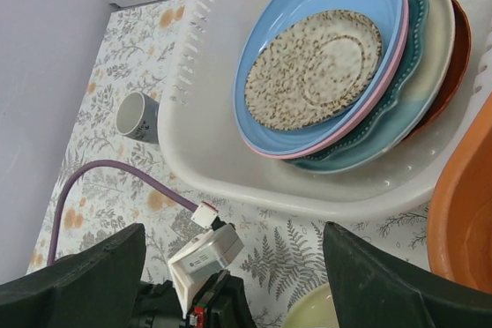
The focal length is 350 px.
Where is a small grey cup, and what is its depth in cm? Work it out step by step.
Location: (136, 116)
Edges: (137, 92), (137, 140)
Size in pixels = 140 − 92 = 48 px
Real size ≈ 7.1 cm
Depth = focal length × real size ÷ size in pixels = 350 × 7.1 ÷ 48 = 51.8 cm
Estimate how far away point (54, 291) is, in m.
0.076
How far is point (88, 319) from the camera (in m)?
0.091
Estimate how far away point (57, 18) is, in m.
0.766
